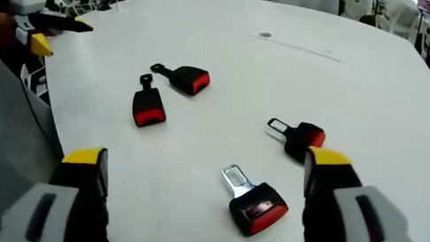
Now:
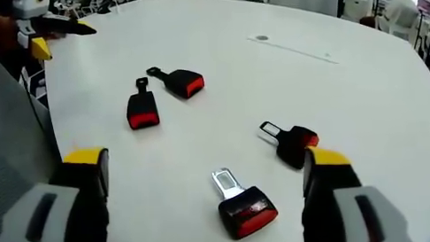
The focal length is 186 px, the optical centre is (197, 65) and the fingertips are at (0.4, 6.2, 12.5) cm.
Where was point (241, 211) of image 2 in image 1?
[253, 208]
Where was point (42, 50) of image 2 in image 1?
[43, 46]
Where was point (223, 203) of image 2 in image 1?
[234, 200]
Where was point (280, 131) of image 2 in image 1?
[287, 128]
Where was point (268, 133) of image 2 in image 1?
[276, 129]
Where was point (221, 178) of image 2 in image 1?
[231, 175]
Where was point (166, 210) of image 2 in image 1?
[175, 208]
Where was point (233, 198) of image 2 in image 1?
[243, 195]
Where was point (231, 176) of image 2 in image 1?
[241, 173]
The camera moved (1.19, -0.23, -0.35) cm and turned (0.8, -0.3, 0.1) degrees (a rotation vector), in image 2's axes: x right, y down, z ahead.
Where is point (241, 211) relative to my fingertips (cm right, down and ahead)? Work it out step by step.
Same point in image 1: (253, 208)
Lens distortion: too large to triangulate
Depth ~ 13.1 cm
Right of the camera ~ 4.2 cm
Down from the camera ~ 13.7 cm
Offset = (right, down, depth) - fingertips = (4.2, 13.7, 13.1) - (0.4, 6.2, 12.5) = (3.8, 7.5, 0.6) cm
Between the fingers? no
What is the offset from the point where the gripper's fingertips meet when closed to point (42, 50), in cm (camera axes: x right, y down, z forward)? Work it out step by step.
Same point in image 1: (43, 46)
Lens distortion: too large to triangulate
Depth ~ 20.5 cm
Right of the camera ~ -23.1 cm
Down from the camera ~ -2.2 cm
Offset = (right, down, depth) - fingertips = (-23.1, -2.2, 20.5) - (0.4, 6.2, 12.5) = (-23.5, -8.4, 8.0) cm
Between the fingers? no
